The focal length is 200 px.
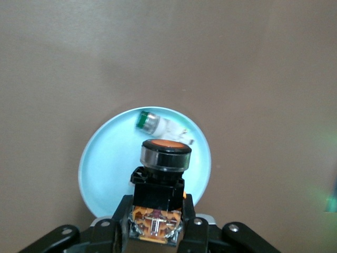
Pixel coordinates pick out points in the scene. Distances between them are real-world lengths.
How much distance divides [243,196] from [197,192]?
105 mm

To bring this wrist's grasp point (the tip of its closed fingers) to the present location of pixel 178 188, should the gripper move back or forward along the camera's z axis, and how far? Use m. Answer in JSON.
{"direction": "back", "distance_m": 0.022}

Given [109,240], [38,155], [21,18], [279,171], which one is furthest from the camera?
[279,171]

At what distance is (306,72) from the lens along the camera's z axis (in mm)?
360

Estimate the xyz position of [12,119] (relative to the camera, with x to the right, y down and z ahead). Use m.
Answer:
(-0.185, -0.011, 0.236)

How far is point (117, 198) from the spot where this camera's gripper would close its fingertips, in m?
0.147

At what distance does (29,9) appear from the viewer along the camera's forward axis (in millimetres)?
223

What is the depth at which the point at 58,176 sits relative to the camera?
10.37 inches

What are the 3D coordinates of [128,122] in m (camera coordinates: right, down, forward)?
(-0.056, -0.009, 0.276)

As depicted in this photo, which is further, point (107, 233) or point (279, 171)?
point (279, 171)

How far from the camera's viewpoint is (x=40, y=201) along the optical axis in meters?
0.262

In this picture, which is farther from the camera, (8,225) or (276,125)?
(276,125)

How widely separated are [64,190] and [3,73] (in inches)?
6.18

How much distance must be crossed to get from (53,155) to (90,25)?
167mm

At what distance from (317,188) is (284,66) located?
273 millimetres

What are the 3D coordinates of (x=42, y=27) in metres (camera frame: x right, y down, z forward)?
(-0.145, -0.115, 0.229)

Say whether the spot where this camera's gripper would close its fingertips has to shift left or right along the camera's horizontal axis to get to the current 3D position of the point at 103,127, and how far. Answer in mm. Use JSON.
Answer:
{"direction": "left", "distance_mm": 74}

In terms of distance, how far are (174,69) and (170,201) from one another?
199mm

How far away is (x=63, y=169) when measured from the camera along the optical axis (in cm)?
26.4

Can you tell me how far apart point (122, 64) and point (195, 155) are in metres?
0.167

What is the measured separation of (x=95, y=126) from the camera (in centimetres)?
26.7

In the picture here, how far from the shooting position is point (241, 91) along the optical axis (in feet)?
1.069

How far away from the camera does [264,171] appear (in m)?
0.371

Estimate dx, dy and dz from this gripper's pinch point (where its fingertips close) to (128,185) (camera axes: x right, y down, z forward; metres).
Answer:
(-0.049, 0.019, 0.128)

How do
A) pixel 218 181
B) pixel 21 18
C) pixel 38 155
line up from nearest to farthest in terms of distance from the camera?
pixel 21 18, pixel 38 155, pixel 218 181

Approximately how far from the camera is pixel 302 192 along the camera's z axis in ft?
1.360

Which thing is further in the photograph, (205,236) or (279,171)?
(279,171)
